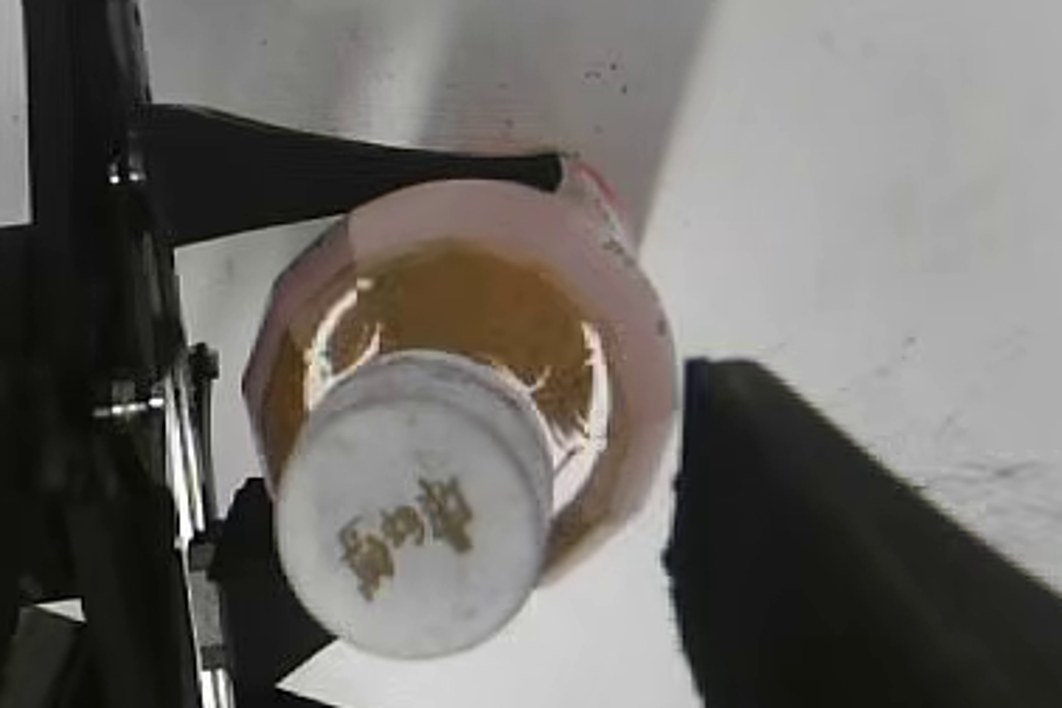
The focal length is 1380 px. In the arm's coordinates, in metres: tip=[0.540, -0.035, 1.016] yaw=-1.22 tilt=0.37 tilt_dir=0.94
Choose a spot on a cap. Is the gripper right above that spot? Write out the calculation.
Cap: at (411, 501)
Where the gripper would land: (405, 373)
Gap right in the picture ≈ 0.002 m
Gap up in the picture ≈ -0.012 m
Picture right, in the arm's axes = (cos(yaw), sin(yaw)) = (cos(-1.22), sin(-1.22)) = (0.344, -0.939)
Picture up, in the arm's axes = (-sin(yaw), cos(yaw)) = (0.939, 0.344)
Move = gap right * picture right + gap up * picture up = 0.002 * (0.344, -0.939) + (-0.012) * (0.939, 0.344) = (-0.011, -0.006) m
New position = tip + move = (0.540, -0.035) + (-0.011, -0.006) = (0.529, -0.041) m
Length of the move = sqrt((-0.011)^2 + (-0.006)^2) = 0.013 m
Lined up (within 0.02 m)? 0.013 < 0.02, so yes
